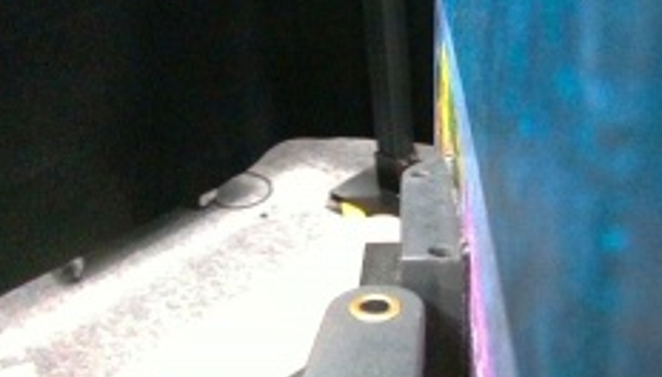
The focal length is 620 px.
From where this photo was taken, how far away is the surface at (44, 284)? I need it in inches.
68.3 in
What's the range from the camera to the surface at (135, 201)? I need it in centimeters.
163.7 cm
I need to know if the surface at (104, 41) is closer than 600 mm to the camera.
no
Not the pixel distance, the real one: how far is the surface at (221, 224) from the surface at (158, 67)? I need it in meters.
0.520 m
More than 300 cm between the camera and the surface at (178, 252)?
no
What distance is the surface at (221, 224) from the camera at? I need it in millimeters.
1848 mm
